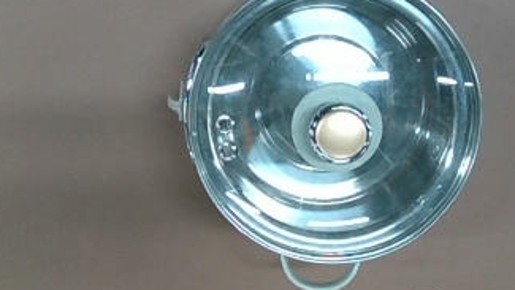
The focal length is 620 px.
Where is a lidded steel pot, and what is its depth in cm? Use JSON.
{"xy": [339, 130], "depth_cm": 45.5}
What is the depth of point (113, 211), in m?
0.647
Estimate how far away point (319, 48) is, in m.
0.581
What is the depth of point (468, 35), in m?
0.626
